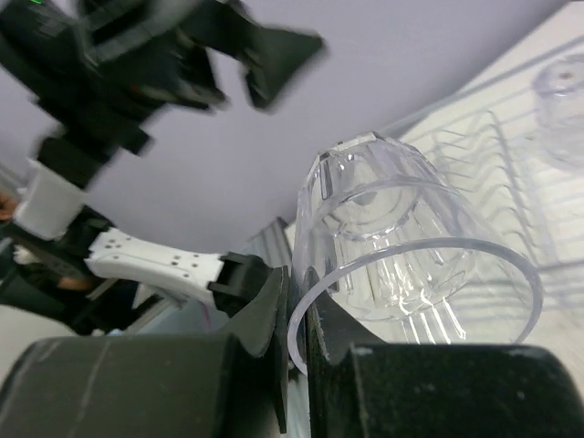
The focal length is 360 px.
Estimate how far from the lens point (543, 209) is.
42.5 centimetres
What depth would a depth sensor at the camera report for point (387, 82)?
70.4 centimetres
Looking at this photo, what's the depth of point (99, 267)?
50.0 centimetres
closest to cam between point (551, 156) and point (426, 104)?
point (551, 156)
What distance separates point (265, 34) from the camera?
25.8 centimetres
Quick one: depth of point (147, 213)?
74.8 centimetres
So how far is point (387, 82) from point (99, 267)?
60.3 centimetres
Distance from point (265, 34) to point (147, 213)?
58.3 centimetres
